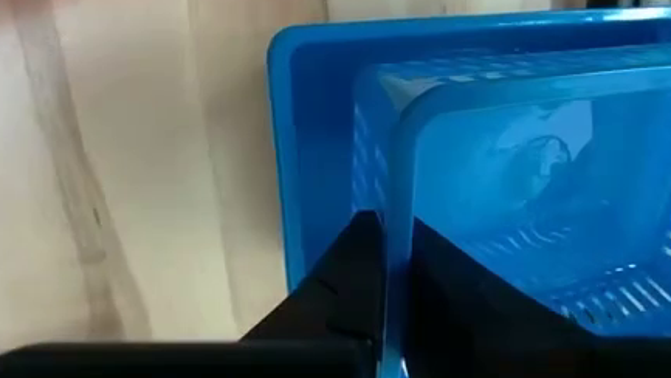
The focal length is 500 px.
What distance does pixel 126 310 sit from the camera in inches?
8.34

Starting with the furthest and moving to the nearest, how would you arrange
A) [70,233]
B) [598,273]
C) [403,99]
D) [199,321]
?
1. [199,321]
2. [70,233]
3. [598,273]
4. [403,99]

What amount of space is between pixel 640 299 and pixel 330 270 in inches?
5.35

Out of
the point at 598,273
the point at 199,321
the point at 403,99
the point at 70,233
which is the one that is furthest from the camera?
the point at 199,321

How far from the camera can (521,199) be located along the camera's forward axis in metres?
0.164

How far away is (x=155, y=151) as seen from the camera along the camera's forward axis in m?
0.197

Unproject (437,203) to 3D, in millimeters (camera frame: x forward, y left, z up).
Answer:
(155, -31, -4)

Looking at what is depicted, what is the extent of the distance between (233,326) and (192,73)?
112 mm

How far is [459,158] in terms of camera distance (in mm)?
151

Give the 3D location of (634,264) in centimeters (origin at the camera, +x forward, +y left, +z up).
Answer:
(17.6, -10.5, -2.6)

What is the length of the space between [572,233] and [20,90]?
19.7 cm

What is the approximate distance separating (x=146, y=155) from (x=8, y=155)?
4.6cm

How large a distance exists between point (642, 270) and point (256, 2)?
17.1 cm

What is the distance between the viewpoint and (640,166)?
0.544 ft

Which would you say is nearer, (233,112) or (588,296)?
(588,296)

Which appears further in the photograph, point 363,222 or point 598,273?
point 598,273

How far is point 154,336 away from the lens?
0.720 ft

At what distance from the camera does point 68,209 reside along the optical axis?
193mm

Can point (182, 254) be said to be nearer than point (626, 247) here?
No

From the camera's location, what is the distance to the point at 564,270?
17.2cm

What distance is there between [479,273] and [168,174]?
0.502 feet

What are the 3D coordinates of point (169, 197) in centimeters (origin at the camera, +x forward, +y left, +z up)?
(20.4, 6.6, -0.3)

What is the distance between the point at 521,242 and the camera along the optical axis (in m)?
0.168
